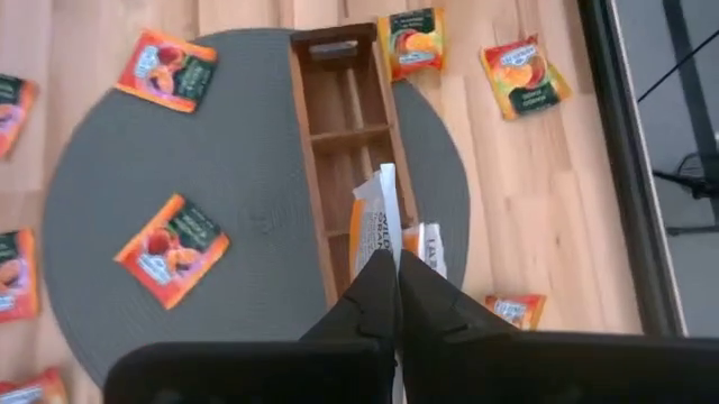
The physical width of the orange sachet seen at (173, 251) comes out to 7.6 cm.
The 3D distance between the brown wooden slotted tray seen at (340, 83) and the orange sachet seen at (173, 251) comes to 21.0 cm.
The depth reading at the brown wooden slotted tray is 33.7 cm.
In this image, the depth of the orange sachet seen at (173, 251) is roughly 30.9 cm.
